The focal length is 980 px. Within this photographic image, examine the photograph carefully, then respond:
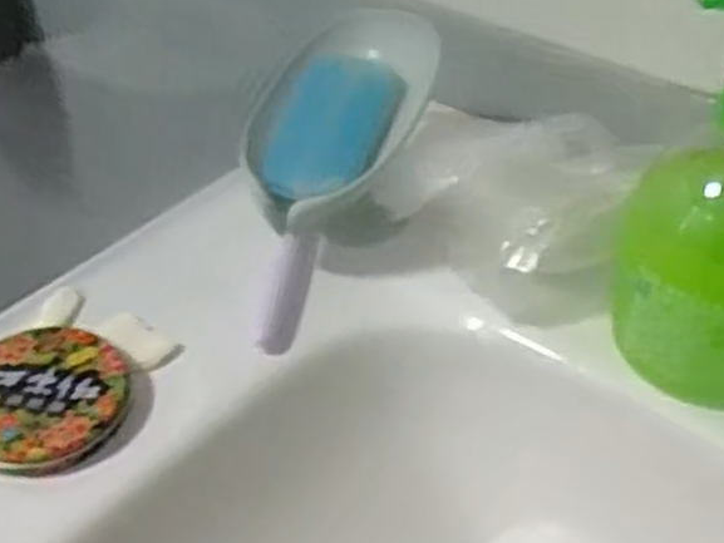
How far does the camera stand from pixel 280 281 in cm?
46.8

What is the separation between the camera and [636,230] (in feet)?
1.31

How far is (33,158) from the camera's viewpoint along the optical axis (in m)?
0.94

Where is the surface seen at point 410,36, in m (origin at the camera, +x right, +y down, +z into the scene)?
(0.023, -0.112, 0.468)

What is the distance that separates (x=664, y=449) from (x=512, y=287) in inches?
4.16

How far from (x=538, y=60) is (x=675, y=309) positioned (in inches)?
7.12

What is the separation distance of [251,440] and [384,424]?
0.215ft

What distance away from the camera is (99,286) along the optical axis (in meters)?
0.47

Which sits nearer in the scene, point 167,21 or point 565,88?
point 565,88

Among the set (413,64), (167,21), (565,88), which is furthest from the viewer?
(167,21)

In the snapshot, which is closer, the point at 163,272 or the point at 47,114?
the point at 163,272

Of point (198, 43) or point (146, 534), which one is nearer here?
point (146, 534)

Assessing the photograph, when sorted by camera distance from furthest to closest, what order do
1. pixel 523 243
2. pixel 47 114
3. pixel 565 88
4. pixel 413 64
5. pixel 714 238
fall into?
1. pixel 47 114
2. pixel 565 88
3. pixel 413 64
4. pixel 523 243
5. pixel 714 238

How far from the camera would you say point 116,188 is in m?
0.97

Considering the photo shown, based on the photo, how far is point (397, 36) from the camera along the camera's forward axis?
470 millimetres

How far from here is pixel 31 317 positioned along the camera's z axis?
45.0 centimetres

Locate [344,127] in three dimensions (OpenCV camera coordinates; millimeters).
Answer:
(-8, -68, 465)

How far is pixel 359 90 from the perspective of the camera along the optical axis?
46.6 cm

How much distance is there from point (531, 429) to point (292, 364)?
121 mm

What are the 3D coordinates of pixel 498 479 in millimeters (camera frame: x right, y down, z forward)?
(65, 99, 465)

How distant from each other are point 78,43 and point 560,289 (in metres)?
0.60

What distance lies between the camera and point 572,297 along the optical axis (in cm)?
45.2

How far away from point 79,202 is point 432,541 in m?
0.61
